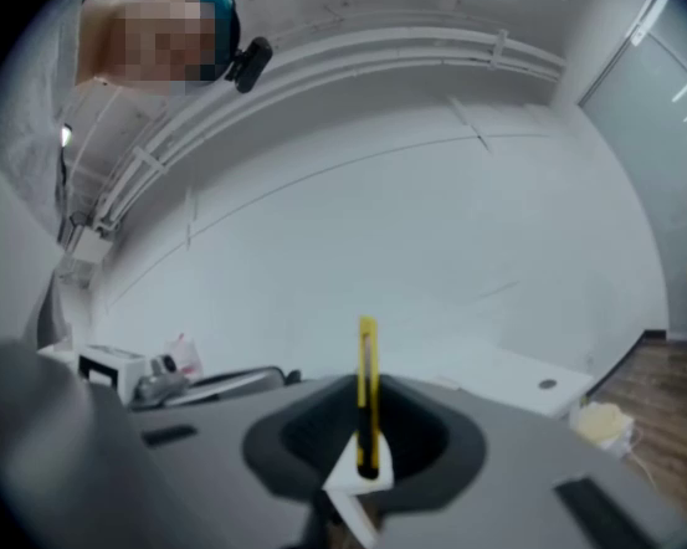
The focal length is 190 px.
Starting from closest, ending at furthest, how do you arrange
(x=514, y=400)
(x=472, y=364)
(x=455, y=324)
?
(x=514, y=400) → (x=472, y=364) → (x=455, y=324)

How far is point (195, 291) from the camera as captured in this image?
125.0 cm

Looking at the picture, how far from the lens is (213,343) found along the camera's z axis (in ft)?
3.757

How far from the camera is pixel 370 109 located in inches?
49.26

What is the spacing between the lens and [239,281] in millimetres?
1163

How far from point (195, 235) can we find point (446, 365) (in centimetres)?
199.5

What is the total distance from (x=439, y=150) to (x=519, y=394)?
1.368 m

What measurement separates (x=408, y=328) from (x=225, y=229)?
1397mm

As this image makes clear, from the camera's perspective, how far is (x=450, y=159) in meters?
0.992

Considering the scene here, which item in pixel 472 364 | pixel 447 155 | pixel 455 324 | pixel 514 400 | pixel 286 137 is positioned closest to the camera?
pixel 514 400

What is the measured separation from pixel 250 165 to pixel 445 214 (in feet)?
5.077

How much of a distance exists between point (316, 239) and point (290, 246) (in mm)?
169

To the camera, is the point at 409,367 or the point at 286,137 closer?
the point at 409,367

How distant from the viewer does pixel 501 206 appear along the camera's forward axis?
873 millimetres

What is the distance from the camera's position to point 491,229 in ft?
2.855

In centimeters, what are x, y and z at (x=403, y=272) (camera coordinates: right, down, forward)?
(31.2, -1.2, 94.7)

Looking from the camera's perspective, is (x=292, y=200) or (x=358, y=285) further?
(x=292, y=200)

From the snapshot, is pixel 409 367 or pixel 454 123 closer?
pixel 409 367

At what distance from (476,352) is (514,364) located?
0.919 feet

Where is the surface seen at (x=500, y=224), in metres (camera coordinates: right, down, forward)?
(0.907, -0.311, 0.861)

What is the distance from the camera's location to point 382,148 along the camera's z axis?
1101 mm

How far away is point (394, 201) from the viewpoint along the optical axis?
3.354 ft

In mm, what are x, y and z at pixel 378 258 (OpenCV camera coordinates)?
(186, -85, 989)
